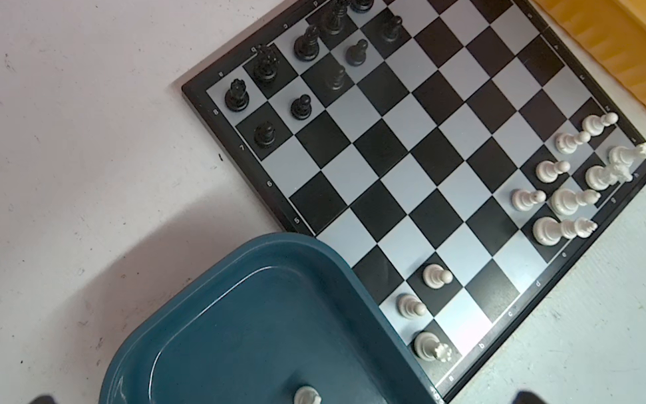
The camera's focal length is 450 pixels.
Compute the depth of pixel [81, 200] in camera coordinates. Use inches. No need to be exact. Roughly 12 inches from the viewpoint.
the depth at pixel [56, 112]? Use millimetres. Depth: 310 millimetres.
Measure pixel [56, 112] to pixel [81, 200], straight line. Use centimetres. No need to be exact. About 7 centimetres, straight-line.
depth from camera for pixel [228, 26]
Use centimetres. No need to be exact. Pixel [228, 26] sits about 35 centimetres away.
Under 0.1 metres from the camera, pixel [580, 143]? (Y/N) N
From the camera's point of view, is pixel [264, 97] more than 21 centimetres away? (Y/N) Y
